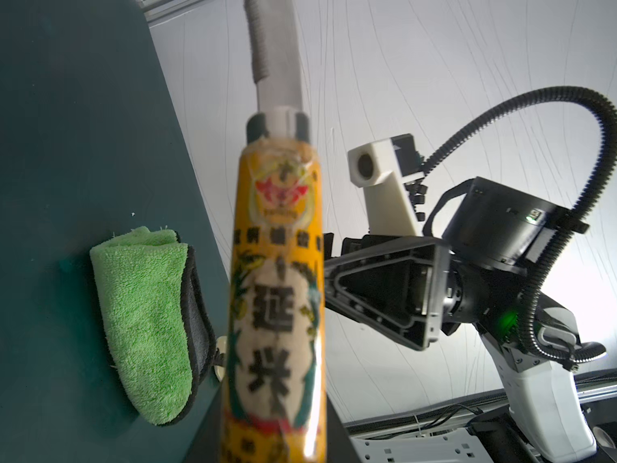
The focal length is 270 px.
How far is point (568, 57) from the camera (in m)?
0.550
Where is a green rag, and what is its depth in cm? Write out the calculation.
Pixel: (159, 334)
Endpoints: (106, 337), (204, 313)
Size in pixels = sqrt((204 - 106)**2 + (337 - 313)**2) = 101 px
Actual size ~ 8.5 cm
Distance from the camera = focal length * actual size / size in pixels = 270 * 8.5 / 101 = 22.7 cm
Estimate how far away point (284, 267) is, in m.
0.054
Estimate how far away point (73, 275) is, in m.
0.211
